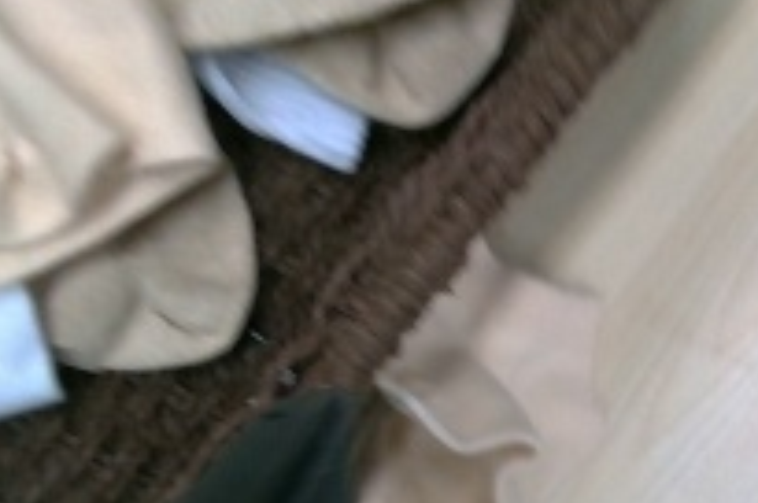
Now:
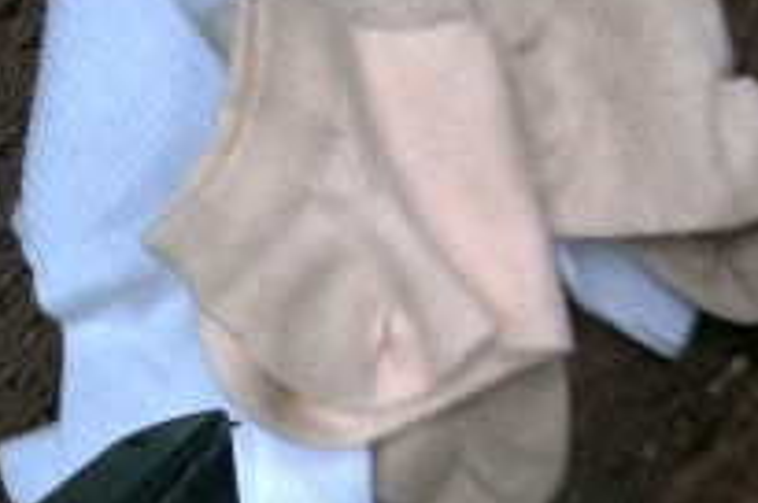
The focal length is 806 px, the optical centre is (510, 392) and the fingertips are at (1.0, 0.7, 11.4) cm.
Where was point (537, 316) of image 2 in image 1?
[169, 127]
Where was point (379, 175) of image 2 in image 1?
out of view
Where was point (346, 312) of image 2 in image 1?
out of view
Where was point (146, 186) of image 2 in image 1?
out of view
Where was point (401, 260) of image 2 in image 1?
out of view
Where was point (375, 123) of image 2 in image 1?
out of view
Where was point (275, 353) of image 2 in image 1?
out of view
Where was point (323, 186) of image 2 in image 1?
out of view
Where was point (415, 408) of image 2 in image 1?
[66, 242]
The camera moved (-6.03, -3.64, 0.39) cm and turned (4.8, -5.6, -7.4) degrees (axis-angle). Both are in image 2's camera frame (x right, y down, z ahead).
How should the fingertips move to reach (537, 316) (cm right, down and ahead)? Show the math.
Same point in image 1: (169, 127)
Lens distortion: small
Corrected for the turn = (169, 127) rotated by (-4.8, 5.6, 7.4) degrees = (296, 173)
Shift in x = 296 - 537 = -241 px
Pixels from centre = 296 - 510 = -214 px
Depth = (focal length * move right - pixels from centre * move ahead) / shift = (806 * (-6.03) - (-214) * 0.39) / (-241) = (-4860.18 - (-83.46)) / (-241) = -4776.72 / (-241) = 19.8 cm
Right of the camera = (x - centre x) * depth / focal length = (537 - 510) * 19.8 / 806 = 0.7 cm
Down from the camera = (y - centre y) * depth / focal length = (316 - 392) * 19.8 / 806 = -1.9 cm
From the fingertips = (right, down, depth) - fingertips = (0.7, -1.9, 19.8) - (1.0, 0.7, 11.4) = (-0.3, -2.6, 8.4) cm
Between the fingers? no
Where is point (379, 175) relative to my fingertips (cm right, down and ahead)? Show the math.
Same point in image 1: out of view, so can't triangulate
Estimated depth ≈ 18.4 cm
Right of the camera = (x - centre x) * depth / focal length = (379 - 510) * 18.4 / 806 = -3.0 cm
Down from the camera = (y - centre y) * depth / focal length = (175 - 392) * 18.4 / 806 = -5.0 cm
From the fingertips = (right, down, depth) - fingertips = (-3.0, -5.0, 18.4) - (1.0, 0.7, 11.4) = (-4.0, -5.7, 7.0) cm
Between the fingers? no
